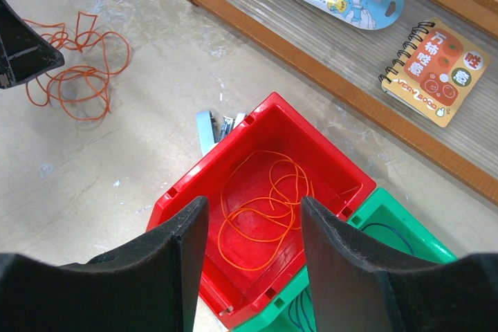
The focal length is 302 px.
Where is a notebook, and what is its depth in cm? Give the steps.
Location: (435, 69)
Edge pixels: (402, 49), (467, 94)
Span in pixels = sqrt((467 - 402)^2 + (94 - 49)^2) = 79 px
Physical span ≈ 8.3 cm
Distance = focal length * physical span / span in pixels = 302 * 8.3 / 79 = 31.7 cm
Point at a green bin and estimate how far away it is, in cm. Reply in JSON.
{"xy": [401, 214], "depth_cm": 24.1}
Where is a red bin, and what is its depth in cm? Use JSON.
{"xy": [214, 155], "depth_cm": 25.4}
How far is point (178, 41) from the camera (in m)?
0.362
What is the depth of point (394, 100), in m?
0.335
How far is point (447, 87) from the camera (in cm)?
31.4
